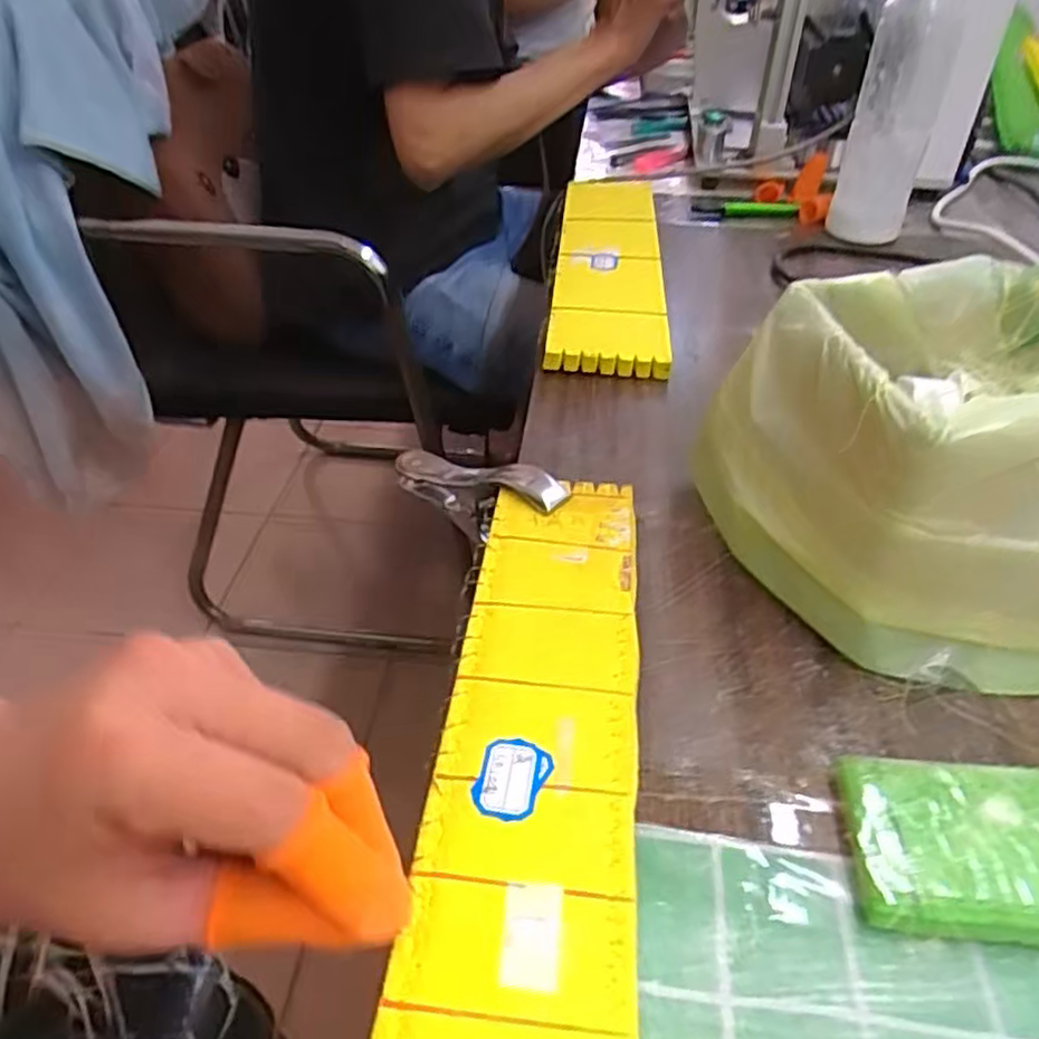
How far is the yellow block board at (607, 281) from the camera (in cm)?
63.0
